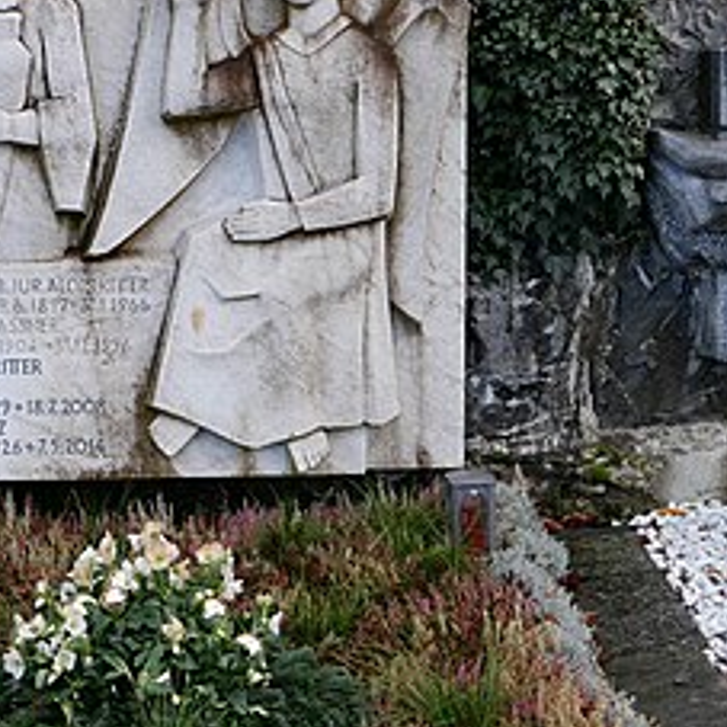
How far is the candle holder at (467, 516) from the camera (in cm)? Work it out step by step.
Edges: (474, 469), (471, 550)
Physical size: about 26.7 cm
Apparent size = sqrt((474 - 471)^2 + (550 - 469)^2) = 81 px
Focal length: about 1750 px
Distance from the camera = focal length * physical size / apparent size = 1750 * 26.7 / 81 = 576.9 cm
